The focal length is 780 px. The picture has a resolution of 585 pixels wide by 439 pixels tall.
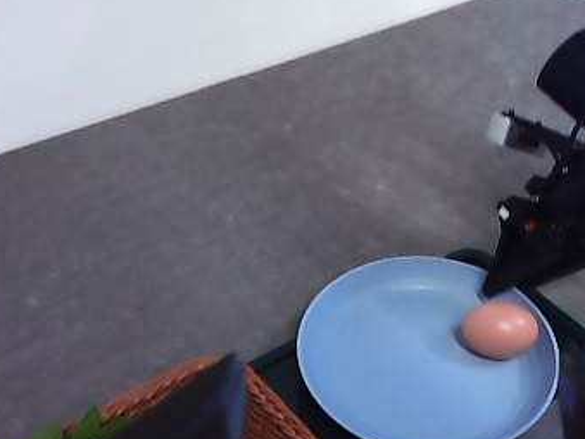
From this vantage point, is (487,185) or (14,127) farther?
(14,127)

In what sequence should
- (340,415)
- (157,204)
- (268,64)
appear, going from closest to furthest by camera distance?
(340,415) → (157,204) → (268,64)

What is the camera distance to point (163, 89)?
0.946 metres

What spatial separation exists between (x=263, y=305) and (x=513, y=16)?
0.677m

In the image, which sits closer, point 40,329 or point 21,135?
point 40,329

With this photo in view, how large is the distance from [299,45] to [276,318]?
1.537 feet

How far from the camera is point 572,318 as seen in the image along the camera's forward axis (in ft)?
2.140

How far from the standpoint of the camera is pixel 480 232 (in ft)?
2.452

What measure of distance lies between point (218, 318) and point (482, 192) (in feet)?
0.991

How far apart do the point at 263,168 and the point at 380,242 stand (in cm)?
16.8

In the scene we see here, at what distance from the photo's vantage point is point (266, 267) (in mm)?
723

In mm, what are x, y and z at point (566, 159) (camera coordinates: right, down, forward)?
(206, -45, 570)

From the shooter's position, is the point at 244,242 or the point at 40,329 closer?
the point at 40,329

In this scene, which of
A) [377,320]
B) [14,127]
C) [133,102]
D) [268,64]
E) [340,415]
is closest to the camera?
[340,415]

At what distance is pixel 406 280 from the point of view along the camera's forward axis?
0.677 meters

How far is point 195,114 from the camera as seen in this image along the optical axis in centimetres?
92.3

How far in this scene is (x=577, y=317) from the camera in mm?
657

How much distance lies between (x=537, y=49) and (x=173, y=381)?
0.732 metres

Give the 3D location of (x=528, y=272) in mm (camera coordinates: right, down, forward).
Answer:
(191, 44, 621)

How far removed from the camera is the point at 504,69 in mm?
1000

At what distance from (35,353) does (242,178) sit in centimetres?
26.5

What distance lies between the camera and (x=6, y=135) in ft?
2.857

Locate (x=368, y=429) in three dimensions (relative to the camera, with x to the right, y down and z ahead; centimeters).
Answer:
(5.5, 15.1, 57.1)
